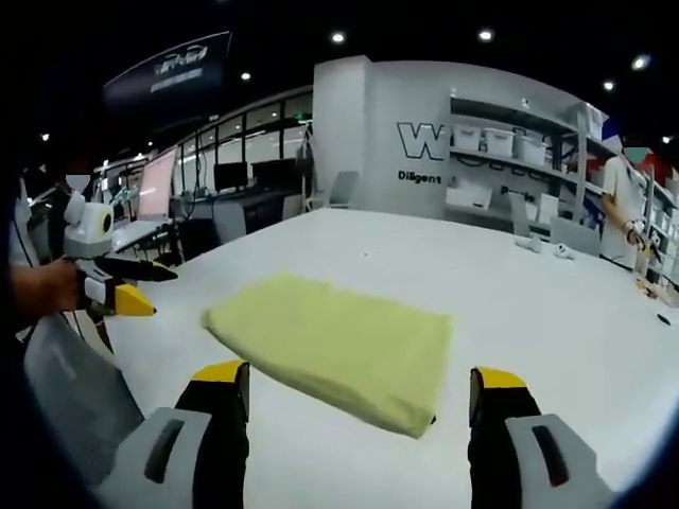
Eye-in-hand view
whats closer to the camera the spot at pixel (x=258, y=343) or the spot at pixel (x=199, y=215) the spot at pixel (x=258, y=343)
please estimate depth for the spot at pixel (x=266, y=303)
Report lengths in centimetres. 36.8 cm
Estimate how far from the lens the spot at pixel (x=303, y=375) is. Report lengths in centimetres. 22.8 cm
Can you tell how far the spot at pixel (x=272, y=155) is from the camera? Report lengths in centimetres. 357.1 cm
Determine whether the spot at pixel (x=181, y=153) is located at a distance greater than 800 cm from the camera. no
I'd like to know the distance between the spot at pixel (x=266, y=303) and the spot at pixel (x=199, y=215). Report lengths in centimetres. 268.8 cm
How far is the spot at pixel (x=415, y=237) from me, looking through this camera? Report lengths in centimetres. 76.3 cm
